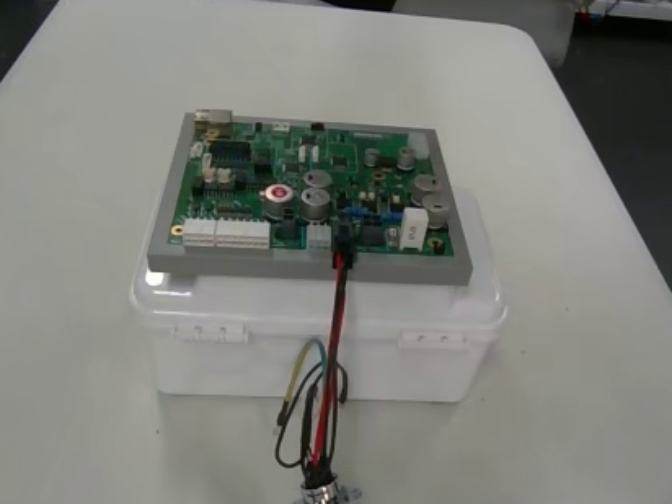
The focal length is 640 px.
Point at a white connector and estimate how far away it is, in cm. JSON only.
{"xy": [224, 232], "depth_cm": 38.9}
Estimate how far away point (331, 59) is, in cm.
89.6
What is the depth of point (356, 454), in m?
0.454
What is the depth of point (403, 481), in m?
0.443
